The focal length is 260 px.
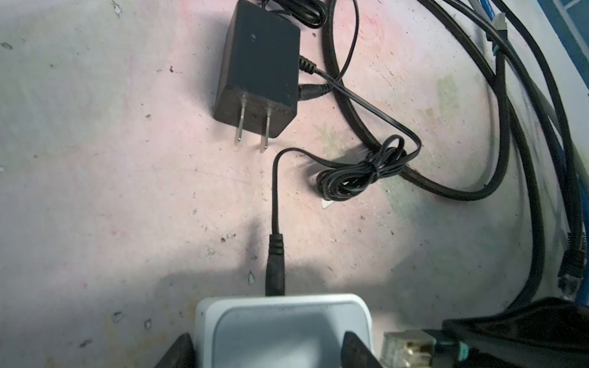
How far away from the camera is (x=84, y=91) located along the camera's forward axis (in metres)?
0.101

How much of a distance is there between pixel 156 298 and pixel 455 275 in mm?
182

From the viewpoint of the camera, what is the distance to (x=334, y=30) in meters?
0.196

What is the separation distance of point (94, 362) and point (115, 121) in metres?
0.086

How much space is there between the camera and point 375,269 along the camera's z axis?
5.87 inches

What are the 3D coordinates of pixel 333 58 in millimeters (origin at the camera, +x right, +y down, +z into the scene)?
(24, -77, 179)

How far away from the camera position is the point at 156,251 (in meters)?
0.097

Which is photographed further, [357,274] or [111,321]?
[357,274]

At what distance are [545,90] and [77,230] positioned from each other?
48.7 centimetres

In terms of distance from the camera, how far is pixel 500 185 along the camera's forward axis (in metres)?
0.243

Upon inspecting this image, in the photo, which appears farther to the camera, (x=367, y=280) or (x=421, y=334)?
(x=367, y=280)

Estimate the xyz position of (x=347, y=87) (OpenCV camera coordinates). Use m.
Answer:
(0.034, -0.061, 0.184)

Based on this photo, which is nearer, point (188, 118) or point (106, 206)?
point (106, 206)

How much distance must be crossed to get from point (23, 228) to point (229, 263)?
0.245ft

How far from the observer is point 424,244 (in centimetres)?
17.5

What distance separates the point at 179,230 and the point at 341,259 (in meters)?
0.084

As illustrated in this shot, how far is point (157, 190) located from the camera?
0.104 m

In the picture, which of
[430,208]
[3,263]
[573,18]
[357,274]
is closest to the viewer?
[3,263]

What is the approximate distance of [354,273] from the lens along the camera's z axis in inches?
5.55

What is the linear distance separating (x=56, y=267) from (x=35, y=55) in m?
0.081

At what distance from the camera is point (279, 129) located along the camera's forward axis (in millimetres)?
132

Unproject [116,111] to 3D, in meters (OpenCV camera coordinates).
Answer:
(-0.078, -0.029, 0.105)

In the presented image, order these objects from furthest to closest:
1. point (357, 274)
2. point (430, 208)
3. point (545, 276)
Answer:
point (545, 276), point (430, 208), point (357, 274)
